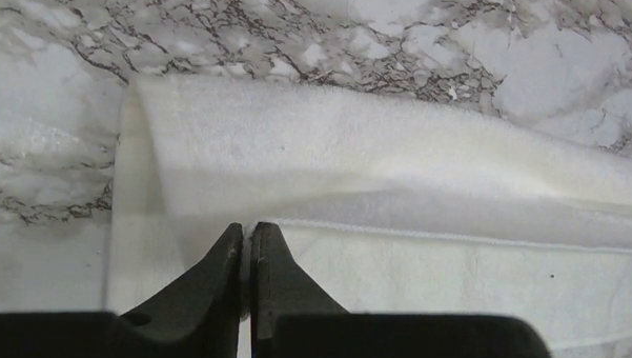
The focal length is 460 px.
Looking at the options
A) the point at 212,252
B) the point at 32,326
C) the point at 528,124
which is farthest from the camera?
the point at 528,124

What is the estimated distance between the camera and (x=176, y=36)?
21.8cm

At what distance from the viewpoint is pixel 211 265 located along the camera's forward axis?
0.102 meters

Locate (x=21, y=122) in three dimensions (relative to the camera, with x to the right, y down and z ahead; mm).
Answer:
(-125, -24, 182)

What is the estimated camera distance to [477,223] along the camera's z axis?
310 mm

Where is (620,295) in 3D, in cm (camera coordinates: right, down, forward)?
(27.0, 10.4, 43.1)

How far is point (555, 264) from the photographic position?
0.376m

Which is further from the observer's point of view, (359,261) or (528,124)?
(528,124)

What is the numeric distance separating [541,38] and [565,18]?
0.039 metres

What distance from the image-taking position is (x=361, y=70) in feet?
0.912

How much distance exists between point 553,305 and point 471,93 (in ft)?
0.602

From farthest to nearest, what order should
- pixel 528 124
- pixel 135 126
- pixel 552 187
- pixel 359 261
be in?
1. pixel 528 124
2. pixel 552 187
3. pixel 359 261
4. pixel 135 126

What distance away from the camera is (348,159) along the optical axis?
0.252 meters

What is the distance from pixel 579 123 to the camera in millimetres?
400

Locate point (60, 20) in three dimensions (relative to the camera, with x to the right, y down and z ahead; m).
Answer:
(-0.113, -0.070, 0.190)

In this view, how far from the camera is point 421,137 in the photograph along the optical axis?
27.9cm

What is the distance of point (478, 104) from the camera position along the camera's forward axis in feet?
1.092

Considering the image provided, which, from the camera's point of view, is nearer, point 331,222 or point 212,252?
point 212,252

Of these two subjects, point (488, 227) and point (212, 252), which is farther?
point (488, 227)

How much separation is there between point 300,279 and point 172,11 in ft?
0.567

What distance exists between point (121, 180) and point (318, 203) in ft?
0.332

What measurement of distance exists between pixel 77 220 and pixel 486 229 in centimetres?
25.0

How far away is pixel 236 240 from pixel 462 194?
212 mm
